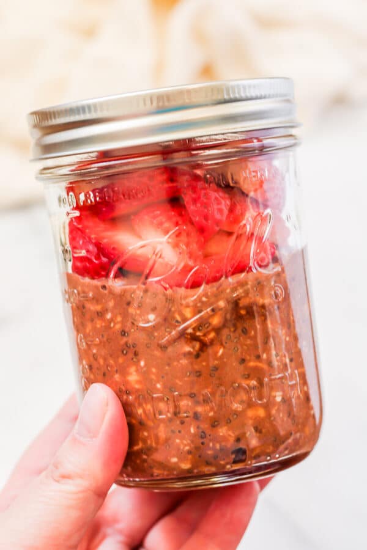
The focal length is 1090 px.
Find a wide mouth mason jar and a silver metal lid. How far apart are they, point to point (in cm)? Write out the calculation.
Wide mouth mason jar: at (188, 274), depth ~ 34.5 cm
Silver metal lid: at (162, 117), depth ~ 34.3 cm
Gap in the image plane ~ 5.0 cm
Depth gap = 34.5 - 34.3 = 0.2 cm
Total distance = sqrt(gap in the image plane**2 + depth gap**2) = sqrt(5.0**2 + 0.2**2) = 5.0 cm
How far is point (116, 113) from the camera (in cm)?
34.6
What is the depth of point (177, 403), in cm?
35.4
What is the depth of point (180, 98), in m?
0.34
